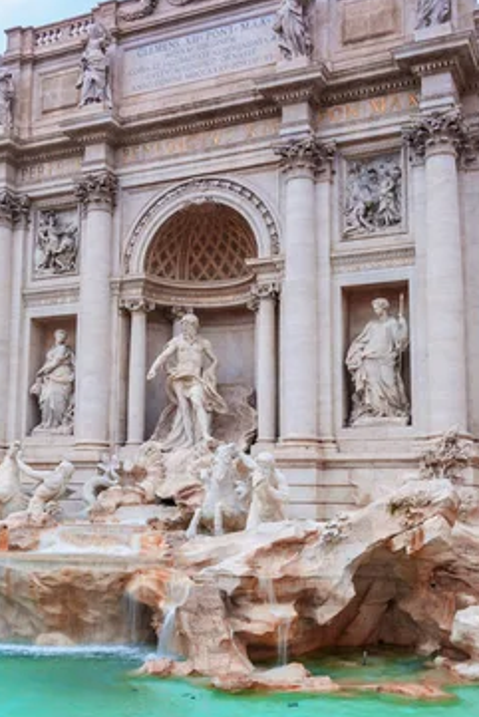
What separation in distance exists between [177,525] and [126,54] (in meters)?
14.1

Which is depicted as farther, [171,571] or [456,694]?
[171,571]

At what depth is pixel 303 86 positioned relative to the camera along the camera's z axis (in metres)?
19.6

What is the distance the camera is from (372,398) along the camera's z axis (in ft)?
61.6

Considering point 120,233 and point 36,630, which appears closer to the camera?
point 36,630

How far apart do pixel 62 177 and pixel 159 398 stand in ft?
22.5

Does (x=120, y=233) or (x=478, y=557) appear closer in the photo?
(x=478, y=557)

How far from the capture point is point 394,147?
19697 millimetres

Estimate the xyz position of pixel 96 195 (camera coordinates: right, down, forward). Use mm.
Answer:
(-3857, -4378, 21789)

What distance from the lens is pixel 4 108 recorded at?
23.4m

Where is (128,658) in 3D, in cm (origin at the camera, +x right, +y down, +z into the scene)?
(-156, 421, 1118)

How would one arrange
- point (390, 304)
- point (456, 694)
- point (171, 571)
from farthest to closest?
point (390, 304), point (171, 571), point (456, 694)

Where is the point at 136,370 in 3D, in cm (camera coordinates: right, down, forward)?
(-272, 32, 2115)

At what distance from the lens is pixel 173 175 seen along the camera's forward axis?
70.5ft

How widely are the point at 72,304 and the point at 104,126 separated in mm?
4857

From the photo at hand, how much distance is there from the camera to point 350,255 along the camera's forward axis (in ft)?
63.9

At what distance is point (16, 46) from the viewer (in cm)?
2435

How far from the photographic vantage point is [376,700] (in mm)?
8958

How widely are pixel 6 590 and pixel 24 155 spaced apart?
48.3 ft

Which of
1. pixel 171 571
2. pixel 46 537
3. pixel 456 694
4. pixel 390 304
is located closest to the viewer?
pixel 456 694

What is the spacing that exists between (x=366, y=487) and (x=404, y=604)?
5248 millimetres

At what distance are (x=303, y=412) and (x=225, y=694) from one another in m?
10.0

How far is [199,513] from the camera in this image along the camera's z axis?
47.6 feet
